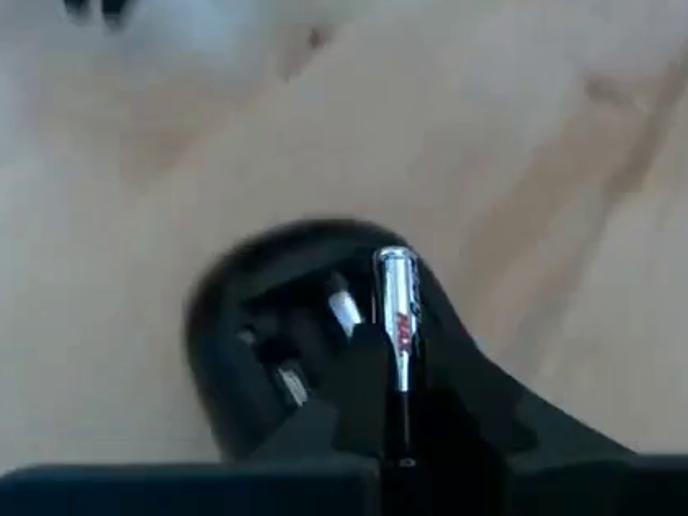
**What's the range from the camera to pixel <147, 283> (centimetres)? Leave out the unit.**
15

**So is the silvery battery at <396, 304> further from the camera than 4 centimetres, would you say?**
yes

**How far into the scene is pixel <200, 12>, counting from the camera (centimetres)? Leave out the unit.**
22

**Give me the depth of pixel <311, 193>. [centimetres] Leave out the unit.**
17

